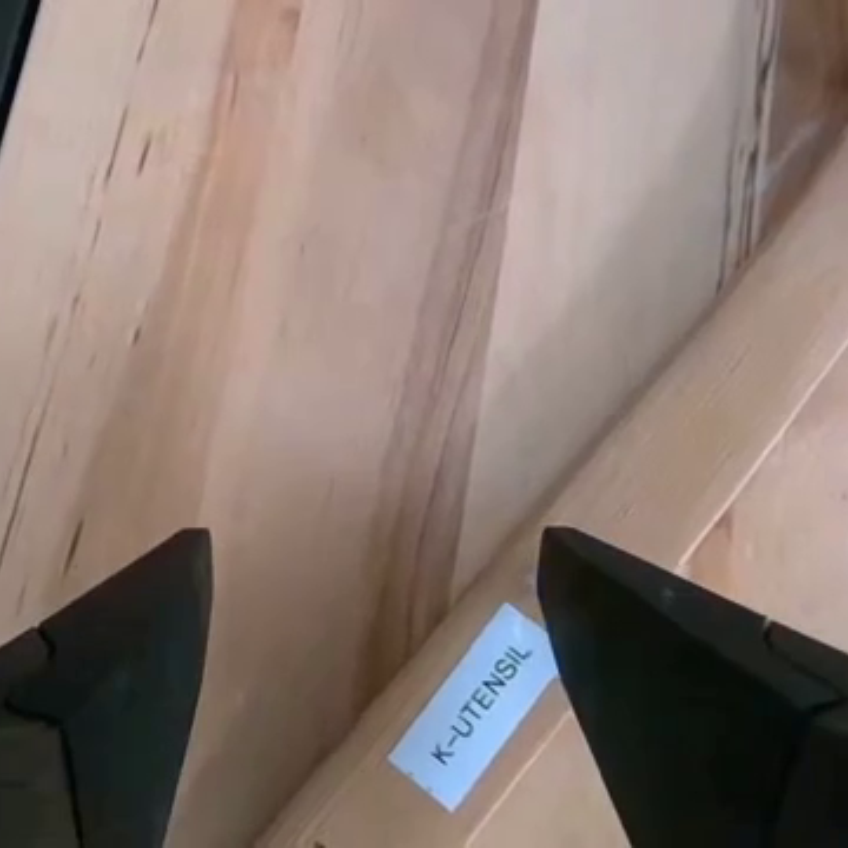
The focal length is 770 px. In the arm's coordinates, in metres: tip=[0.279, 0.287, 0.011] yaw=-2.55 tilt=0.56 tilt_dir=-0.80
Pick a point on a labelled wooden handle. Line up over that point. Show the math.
Labelled wooden handle: at (679, 493)
Spot straight below the gripper: (392, 556)
Error right in the picture ≈ 0.048 m
Error up in the picture ≈ 0.011 m
Picture right, in the arm's axes = (cos(yaw), sin(yaw)) = (cos(-2.55), sin(-2.55)) = (-0.830, -0.558)
Picture up, in the arm's axes = (-sin(yaw), cos(yaw)) = (0.558, -0.830)
Move = error right × picture right + error up × picture up = 0.048 × (-0.830, -0.558) + 0.011 × (0.558, -0.830) = (-0.034, -0.036) m
Target = tip + move = (0.279, 0.287) + (-0.034, -0.036) = (0.245, 0.251) m
Length of the move = √((-0.034)² + (-0.036)²) = 0.050 m
Already lined up (within 0.02 m)? 0.050 ≥ 0.02, so no
